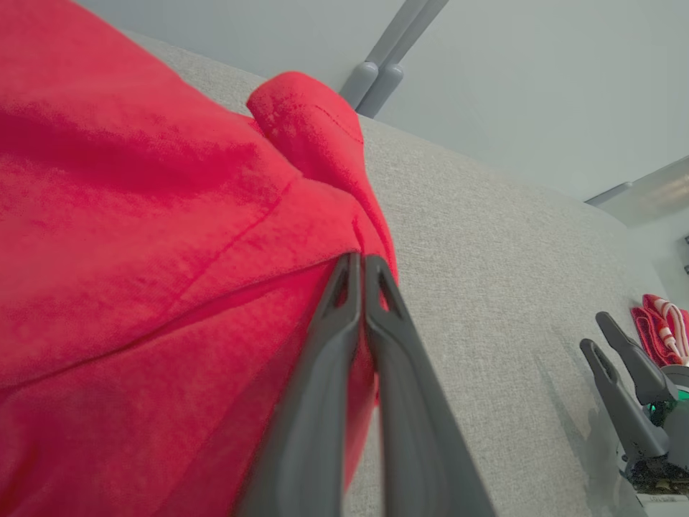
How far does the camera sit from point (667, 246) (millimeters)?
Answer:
1721 millimeters
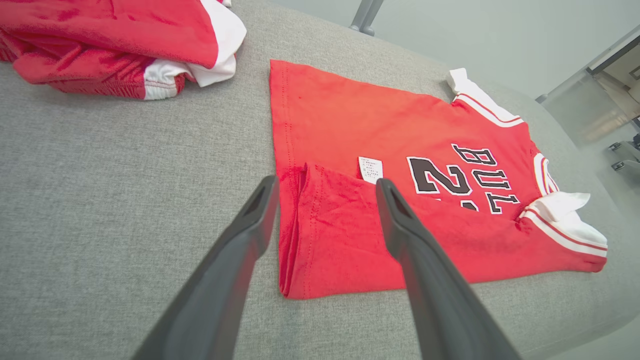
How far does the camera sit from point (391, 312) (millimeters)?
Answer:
191 millimeters
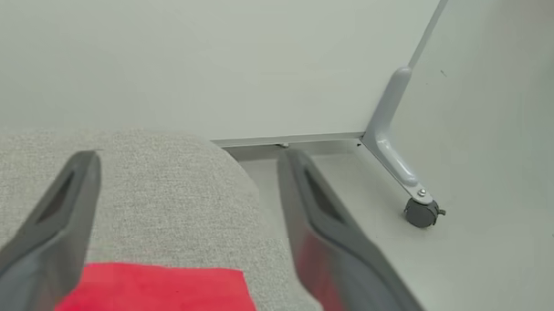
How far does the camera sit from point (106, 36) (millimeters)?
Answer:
596 millimeters
